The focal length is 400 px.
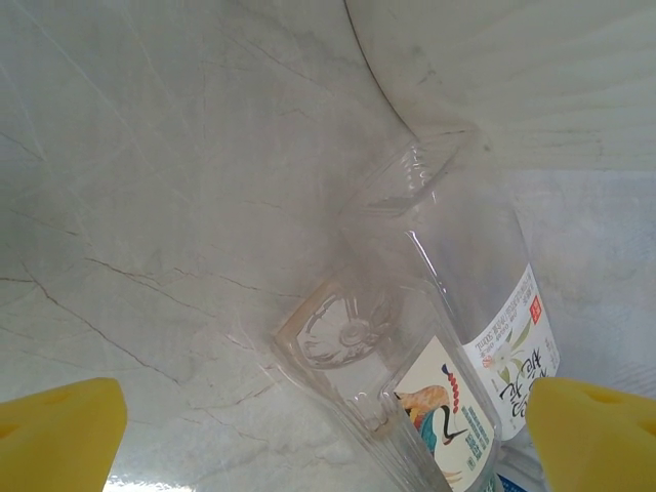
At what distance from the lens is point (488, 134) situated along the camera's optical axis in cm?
17.8

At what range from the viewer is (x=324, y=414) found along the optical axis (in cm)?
19.2

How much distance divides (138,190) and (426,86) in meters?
0.123

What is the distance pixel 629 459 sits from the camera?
64mm

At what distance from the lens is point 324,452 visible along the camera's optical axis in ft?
0.639

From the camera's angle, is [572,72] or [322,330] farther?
[322,330]

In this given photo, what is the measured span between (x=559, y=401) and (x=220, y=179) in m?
0.125

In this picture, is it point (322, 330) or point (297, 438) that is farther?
point (297, 438)

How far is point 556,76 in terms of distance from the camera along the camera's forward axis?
133 mm

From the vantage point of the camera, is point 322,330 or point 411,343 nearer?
point 411,343

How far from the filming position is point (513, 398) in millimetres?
202

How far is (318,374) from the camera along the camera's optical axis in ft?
0.500

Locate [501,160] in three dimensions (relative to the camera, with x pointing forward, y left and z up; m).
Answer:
(0.199, -0.089, 0.043)

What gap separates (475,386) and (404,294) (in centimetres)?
5.2

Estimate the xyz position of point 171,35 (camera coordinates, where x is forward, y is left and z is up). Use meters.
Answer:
(0.136, 0.051, 0.072)

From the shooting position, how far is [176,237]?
0.143 meters

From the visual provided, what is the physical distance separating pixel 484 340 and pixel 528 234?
14.8cm
